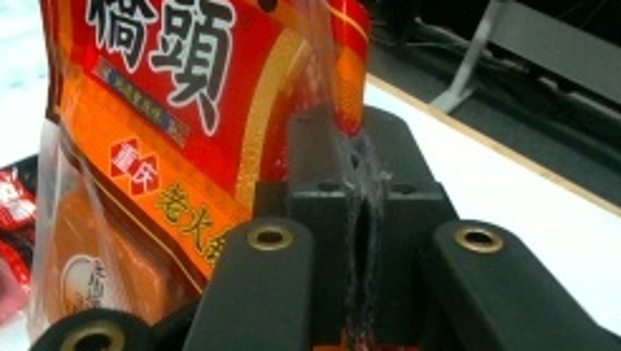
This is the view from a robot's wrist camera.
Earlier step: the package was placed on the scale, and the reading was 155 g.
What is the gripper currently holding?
The edge of a plastic package
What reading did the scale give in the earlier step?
155 g
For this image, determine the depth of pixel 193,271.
About 0.126 meters
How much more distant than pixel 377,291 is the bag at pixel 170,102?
About 0.048 meters
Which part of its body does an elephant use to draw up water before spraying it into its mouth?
An elephant uses its trunk to draw up water.
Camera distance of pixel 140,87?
About 0.136 meters
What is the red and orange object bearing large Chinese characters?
It is a plastic package of a packaged food product.
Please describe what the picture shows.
A dark gripper grasps the edge of a red and orange plastic package with Chinese lettering above a white table, with other red and black items at the left edge.
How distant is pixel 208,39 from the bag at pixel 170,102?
About 0.023 meters
